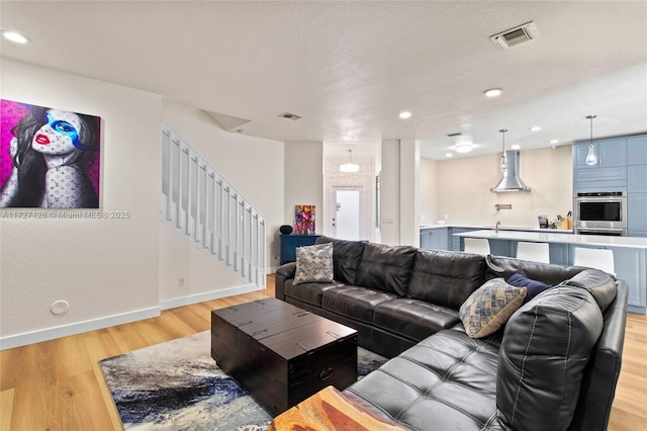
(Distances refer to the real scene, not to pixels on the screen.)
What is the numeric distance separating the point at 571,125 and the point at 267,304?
530cm

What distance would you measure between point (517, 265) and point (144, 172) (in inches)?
158

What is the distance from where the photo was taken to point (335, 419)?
101 cm

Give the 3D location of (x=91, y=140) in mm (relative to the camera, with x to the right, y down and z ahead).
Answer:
(-2444, -793, 3158)

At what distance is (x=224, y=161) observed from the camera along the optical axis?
5.25m

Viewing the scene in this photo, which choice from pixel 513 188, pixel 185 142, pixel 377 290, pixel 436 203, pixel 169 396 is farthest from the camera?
pixel 436 203

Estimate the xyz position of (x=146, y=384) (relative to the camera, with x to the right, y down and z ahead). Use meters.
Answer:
(-1.32, 1.26, 2.24)

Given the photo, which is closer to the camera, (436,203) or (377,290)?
(377,290)

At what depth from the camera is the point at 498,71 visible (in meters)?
2.82

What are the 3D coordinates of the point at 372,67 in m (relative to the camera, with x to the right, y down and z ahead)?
(0.45, -1.36, 2.76)

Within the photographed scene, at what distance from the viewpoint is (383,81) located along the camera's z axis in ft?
10.1

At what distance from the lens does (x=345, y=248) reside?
3764 mm

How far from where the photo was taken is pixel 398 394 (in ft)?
4.70

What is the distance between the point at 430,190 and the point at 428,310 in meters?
6.02

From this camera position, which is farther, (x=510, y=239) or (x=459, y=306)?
(x=510, y=239)

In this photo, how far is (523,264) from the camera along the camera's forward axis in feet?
8.35

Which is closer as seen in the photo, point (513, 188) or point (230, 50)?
point (230, 50)

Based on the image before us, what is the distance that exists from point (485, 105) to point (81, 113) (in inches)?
181

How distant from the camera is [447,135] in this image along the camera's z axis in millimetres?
5344

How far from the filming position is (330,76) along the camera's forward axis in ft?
9.70

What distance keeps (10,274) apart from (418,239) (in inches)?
220

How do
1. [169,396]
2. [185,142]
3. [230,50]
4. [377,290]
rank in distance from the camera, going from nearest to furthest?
[169,396] < [230,50] < [377,290] < [185,142]

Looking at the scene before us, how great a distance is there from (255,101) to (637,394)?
174 inches
